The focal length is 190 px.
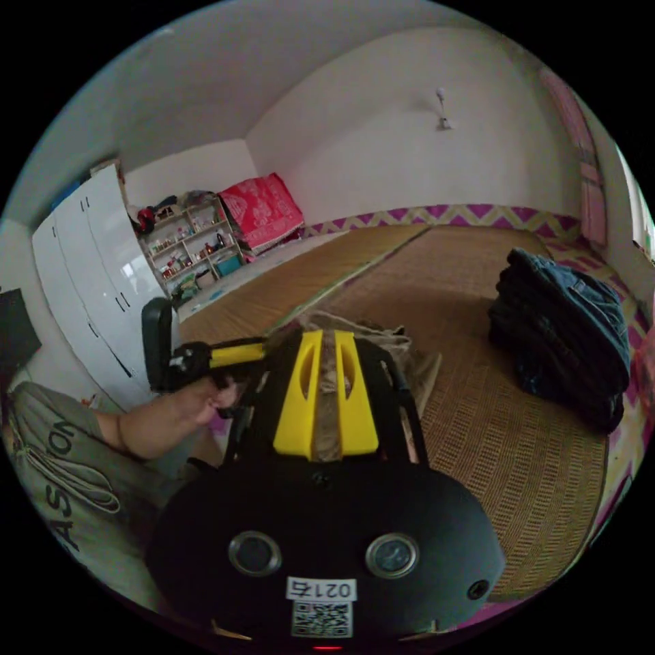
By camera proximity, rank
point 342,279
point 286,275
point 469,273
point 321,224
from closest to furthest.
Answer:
point 469,273
point 342,279
point 286,275
point 321,224

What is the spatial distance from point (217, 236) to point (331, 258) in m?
2.171

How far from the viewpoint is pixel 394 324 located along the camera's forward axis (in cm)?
55.6

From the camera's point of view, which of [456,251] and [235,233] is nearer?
[456,251]

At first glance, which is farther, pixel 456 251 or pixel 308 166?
pixel 308 166

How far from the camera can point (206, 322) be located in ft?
3.520

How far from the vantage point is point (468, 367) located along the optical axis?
1.175ft

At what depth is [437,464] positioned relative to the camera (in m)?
0.239

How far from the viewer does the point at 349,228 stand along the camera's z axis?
220.6cm

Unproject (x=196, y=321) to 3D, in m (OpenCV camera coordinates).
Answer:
(-0.936, -0.077, 1.173)

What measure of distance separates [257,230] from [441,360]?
108.94 inches

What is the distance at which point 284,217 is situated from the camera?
2478 millimetres

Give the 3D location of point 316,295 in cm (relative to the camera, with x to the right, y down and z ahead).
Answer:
(-5.6, -16.6, 86.2)

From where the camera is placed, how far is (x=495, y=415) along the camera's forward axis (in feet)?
0.837

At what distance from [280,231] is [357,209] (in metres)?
1.183

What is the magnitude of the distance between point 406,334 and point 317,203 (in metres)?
2.475

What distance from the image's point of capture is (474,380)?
32.8cm

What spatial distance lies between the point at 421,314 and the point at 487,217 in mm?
1430

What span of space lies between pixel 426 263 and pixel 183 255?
10.225ft

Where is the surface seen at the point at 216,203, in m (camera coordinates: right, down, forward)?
(-1.680, -1.916, 2.219)

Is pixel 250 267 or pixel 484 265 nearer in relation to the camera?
pixel 484 265

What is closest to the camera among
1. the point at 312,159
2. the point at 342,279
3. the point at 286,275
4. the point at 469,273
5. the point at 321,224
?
the point at 469,273

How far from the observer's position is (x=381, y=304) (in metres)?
0.659
